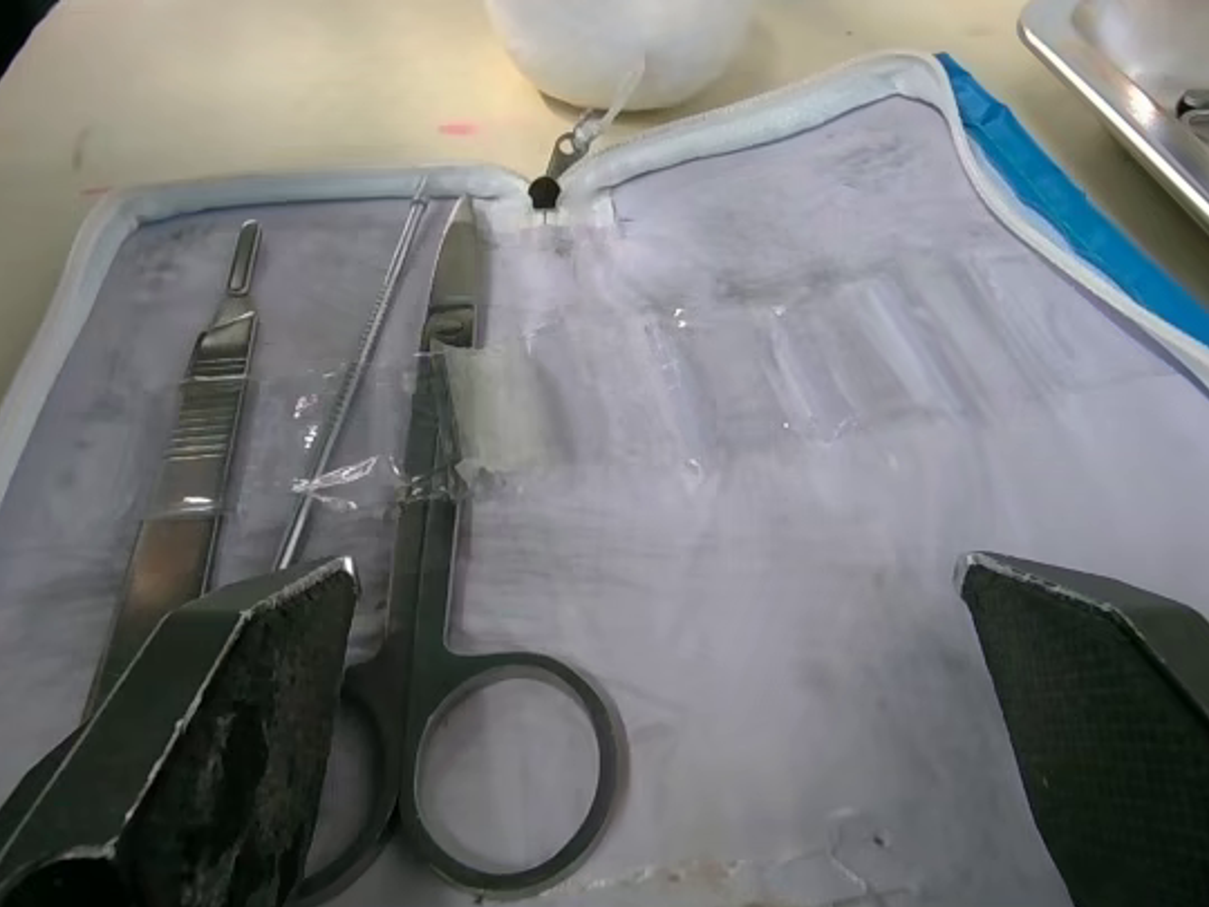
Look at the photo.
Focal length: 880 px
1. From where this photo was taken, how far away is the handle located at (462, 677)?
[A] 10.1 centimetres
[B] 15.1 centimetres
[C] 6.8 centimetres
A
2. the handle located at (462, 677), width
[A] 2.4 centimetres
[B] 0.2 centimetres
[C] 1.1 centimetres
[D] 0.5 centimetres
A
